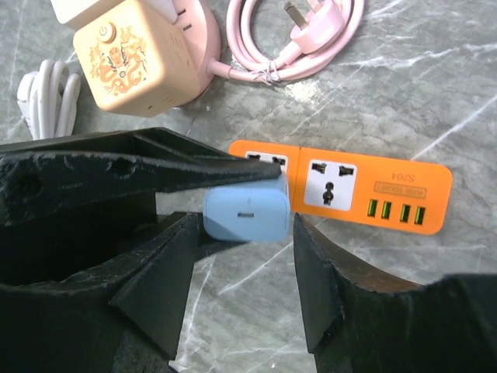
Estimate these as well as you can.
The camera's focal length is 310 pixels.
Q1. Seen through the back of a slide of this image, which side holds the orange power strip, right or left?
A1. left

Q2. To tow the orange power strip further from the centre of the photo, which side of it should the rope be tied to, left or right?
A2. right

